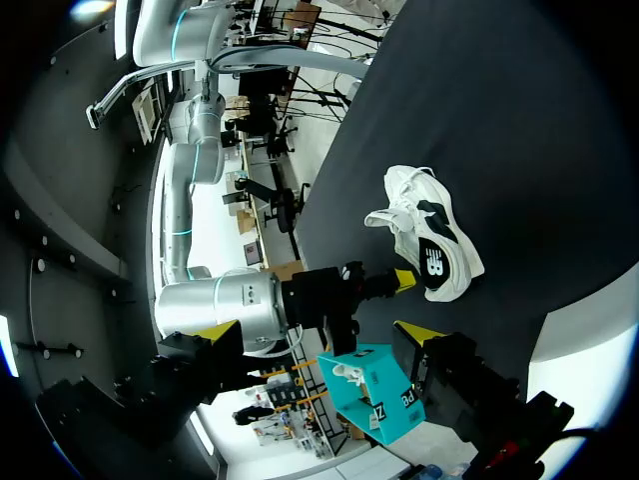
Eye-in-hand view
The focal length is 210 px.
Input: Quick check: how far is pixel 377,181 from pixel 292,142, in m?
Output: Around 3.190 m
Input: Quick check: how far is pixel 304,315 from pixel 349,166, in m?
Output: Around 0.505 m
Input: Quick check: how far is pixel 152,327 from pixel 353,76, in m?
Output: Around 3.611 m
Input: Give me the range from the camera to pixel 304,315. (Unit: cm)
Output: Around 25.3 cm
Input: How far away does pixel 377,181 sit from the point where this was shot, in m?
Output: Around 0.517 m
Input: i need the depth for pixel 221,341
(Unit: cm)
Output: Around 7.8 cm
